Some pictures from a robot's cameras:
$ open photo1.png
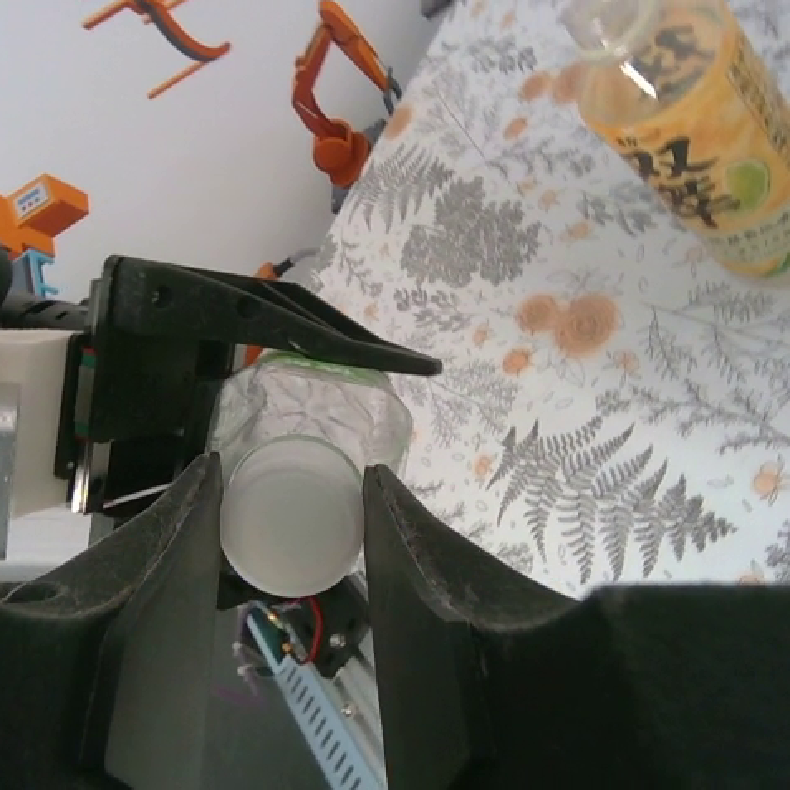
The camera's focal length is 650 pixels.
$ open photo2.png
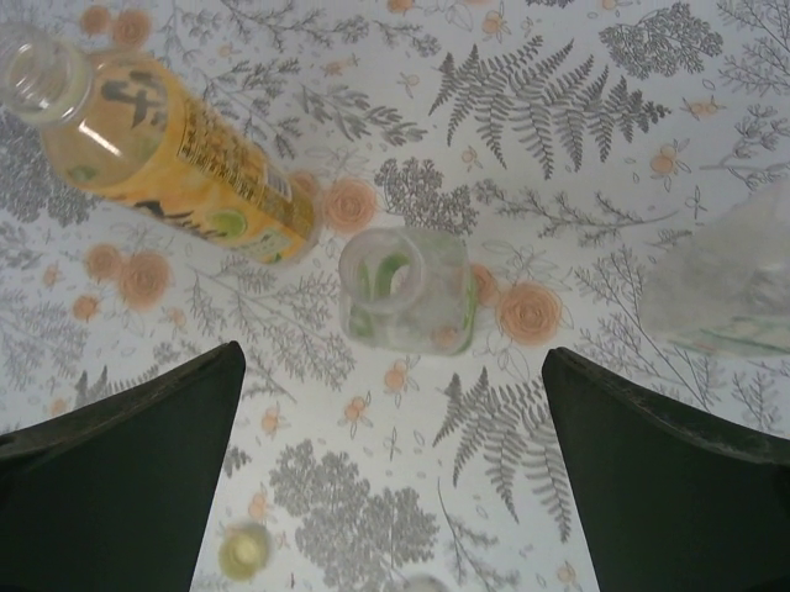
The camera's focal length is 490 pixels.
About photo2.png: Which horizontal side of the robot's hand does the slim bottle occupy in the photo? left
